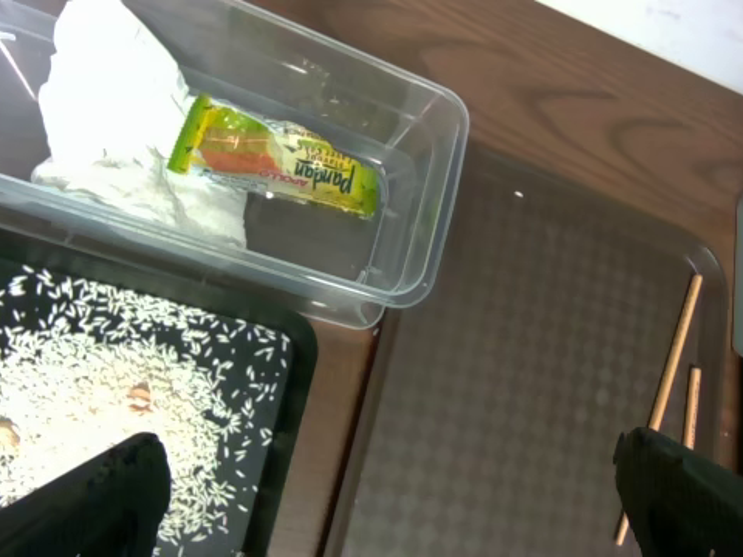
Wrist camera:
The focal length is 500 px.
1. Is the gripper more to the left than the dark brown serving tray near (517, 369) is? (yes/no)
yes
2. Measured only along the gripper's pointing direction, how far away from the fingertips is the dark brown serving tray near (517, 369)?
~246 mm
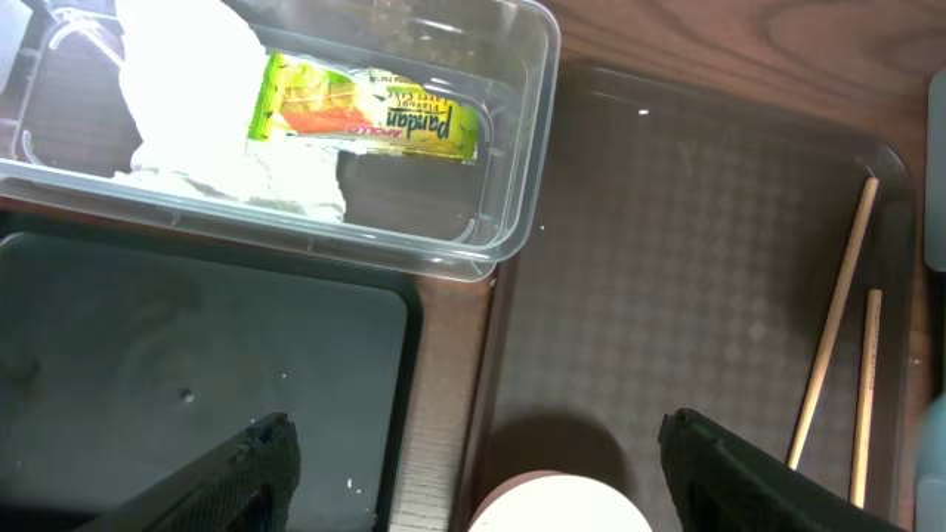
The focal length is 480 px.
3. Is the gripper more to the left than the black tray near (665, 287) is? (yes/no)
yes
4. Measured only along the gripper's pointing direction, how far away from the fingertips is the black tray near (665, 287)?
~227 mm
